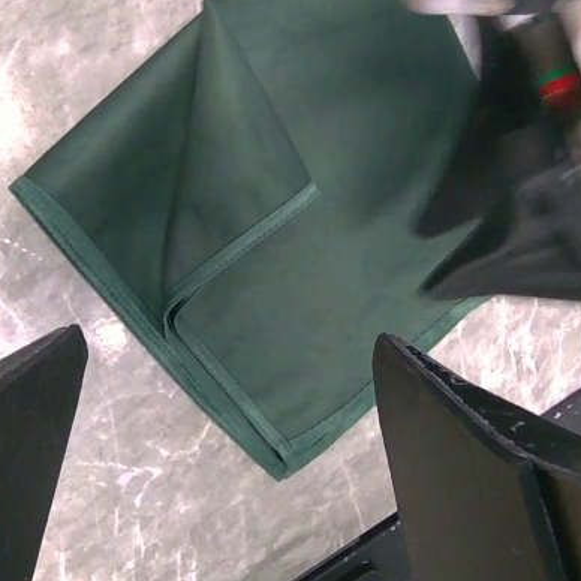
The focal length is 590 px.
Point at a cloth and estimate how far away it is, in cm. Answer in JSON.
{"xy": [237, 196], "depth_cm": 31.8}
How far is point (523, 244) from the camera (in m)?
0.217
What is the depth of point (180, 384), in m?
0.324
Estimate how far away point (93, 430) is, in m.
0.312
